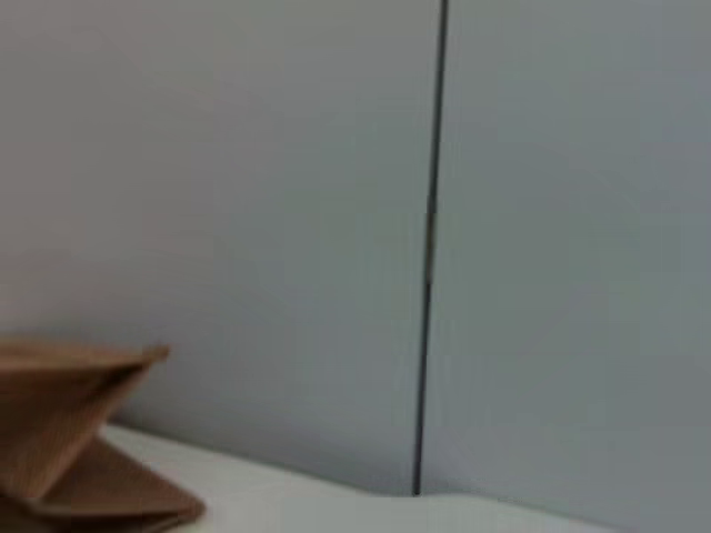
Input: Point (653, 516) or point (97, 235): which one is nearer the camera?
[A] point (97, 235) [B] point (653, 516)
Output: [B] point (653, 516)
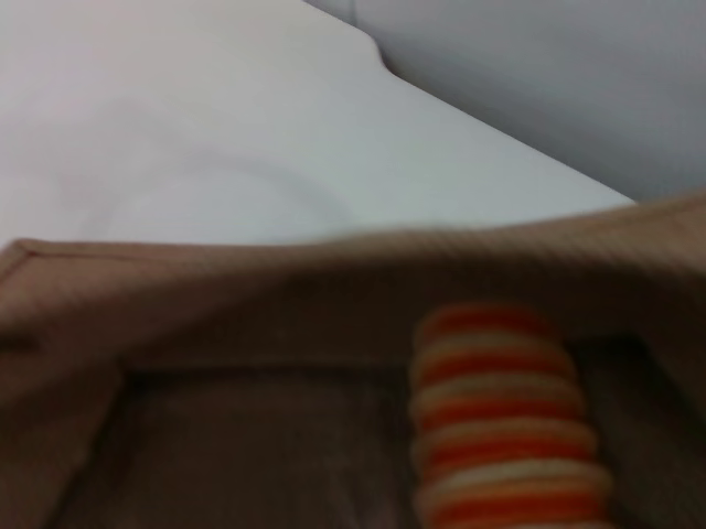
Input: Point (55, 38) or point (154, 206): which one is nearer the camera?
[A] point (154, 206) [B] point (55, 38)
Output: [A] point (154, 206)
